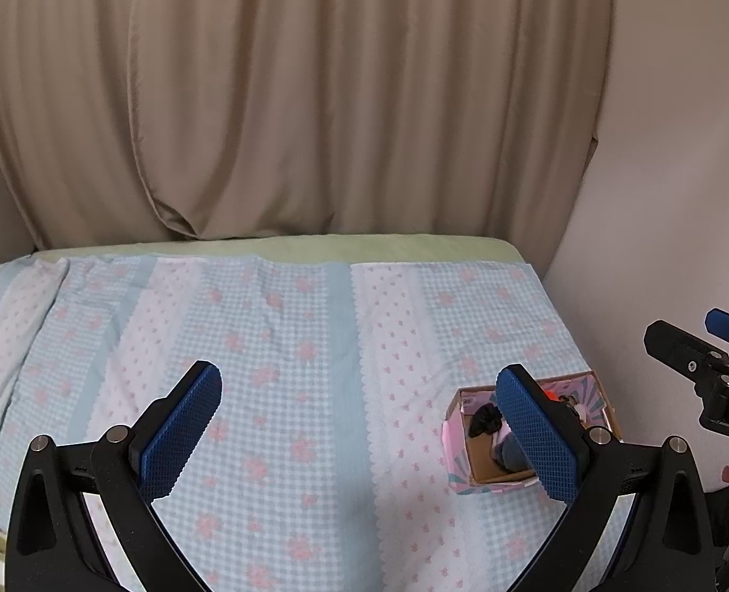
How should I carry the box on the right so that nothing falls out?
Keep it upright, supporting the bottom.
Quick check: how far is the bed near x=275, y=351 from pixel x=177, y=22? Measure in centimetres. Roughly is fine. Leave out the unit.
79
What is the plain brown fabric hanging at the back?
A curtain.
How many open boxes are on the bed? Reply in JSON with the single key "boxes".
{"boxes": 1}
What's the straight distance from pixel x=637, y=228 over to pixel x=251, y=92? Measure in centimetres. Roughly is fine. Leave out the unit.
104
